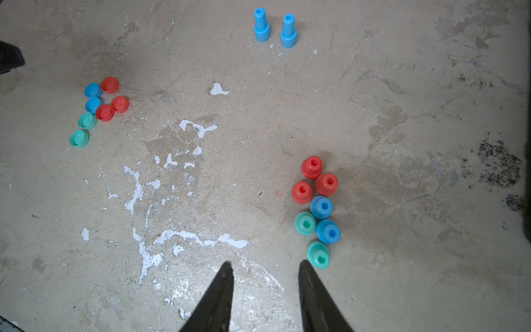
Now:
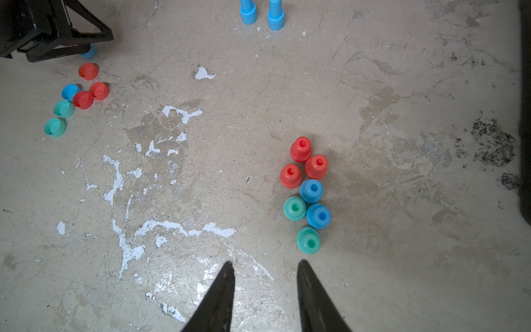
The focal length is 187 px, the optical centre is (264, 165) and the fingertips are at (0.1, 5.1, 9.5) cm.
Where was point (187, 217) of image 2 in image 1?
[202, 228]
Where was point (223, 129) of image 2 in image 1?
[237, 144]
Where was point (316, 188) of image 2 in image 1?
[327, 206]
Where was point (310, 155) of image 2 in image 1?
[320, 172]
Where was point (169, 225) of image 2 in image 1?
[186, 234]
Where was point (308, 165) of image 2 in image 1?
[318, 183]
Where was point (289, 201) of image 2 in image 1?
[301, 217]
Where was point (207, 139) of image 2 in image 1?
[222, 153]
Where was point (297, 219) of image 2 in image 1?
[308, 234]
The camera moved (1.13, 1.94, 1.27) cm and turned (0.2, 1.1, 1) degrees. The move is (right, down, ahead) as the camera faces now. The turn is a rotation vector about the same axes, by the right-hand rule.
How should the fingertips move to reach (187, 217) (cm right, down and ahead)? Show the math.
In image 1: (202, 228)
Lens distortion: small, but non-square pixels can throw off triangulation
Depth ≈ 23.5 cm
Right of the camera ≈ -9.7 cm
Down from the camera ≈ 6.1 cm
From the fingertips = (right, down, depth) - fingertips = (-9.7, 6.1, 23.5) - (0.1, 5.1, 9.5) = (-9.8, 1.0, 14.0) cm
Between the fingers? no
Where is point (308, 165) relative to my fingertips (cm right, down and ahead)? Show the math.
In image 1: (318, 183)
Lens distortion: small, but non-square pixels can throw off triangulation
Depth ≈ 21.0 cm
Right of the camera = (x - centre x) * depth / focal length = (308 - 264) * 21.0 / 187 = 4.9 cm
Down from the camera = (y - centre y) * depth / focal length = (165 - 165) * 21.0 / 187 = 0.0 cm
From the fingertips = (right, down, depth) - fingertips = (4.9, 0.0, 21.0) - (0.1, 5.1, 9.5) = (4.8, -5.1, 11.5) cm
Between the fingers? no
